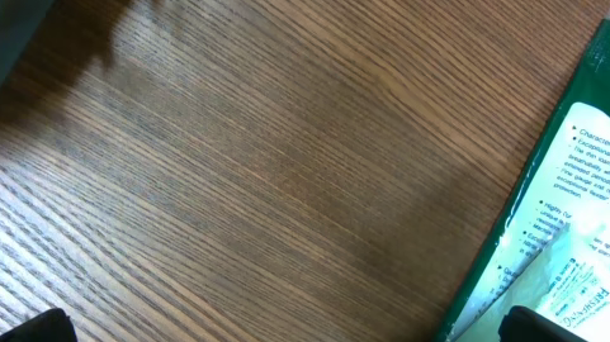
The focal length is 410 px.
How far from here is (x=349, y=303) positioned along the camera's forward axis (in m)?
0.19

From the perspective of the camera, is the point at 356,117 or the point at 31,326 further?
the point at 356,117

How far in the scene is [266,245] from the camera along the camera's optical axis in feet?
0.61

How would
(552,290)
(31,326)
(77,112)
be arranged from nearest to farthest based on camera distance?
(31,326)
(552,290)
(77,112)

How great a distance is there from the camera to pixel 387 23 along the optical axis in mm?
182

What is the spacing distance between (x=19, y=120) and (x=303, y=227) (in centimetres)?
13.3

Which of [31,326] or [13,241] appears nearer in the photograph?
[31,326]

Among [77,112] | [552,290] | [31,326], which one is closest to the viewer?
[31,326]

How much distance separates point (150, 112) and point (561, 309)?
182mm

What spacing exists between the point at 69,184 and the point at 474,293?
0.19 m

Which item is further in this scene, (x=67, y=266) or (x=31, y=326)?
(x=67, y=266)

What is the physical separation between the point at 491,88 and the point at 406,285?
0.317 ft

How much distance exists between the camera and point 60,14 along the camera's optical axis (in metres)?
0.17

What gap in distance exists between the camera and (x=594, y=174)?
7.09 inches

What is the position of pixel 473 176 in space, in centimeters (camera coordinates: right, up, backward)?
(7.6, -0.3, -18.8)

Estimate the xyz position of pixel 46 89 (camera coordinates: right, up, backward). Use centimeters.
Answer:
(-11.2, 3.5, -17.5)

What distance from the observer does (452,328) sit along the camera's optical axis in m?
0.19

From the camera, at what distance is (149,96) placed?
178 millimetres

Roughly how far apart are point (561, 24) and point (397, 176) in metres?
0.10

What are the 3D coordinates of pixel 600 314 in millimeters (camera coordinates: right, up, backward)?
(110, -54, -153)

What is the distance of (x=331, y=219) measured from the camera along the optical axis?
0.19m

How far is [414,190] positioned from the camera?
187 mm

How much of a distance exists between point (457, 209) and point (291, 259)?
79 mm
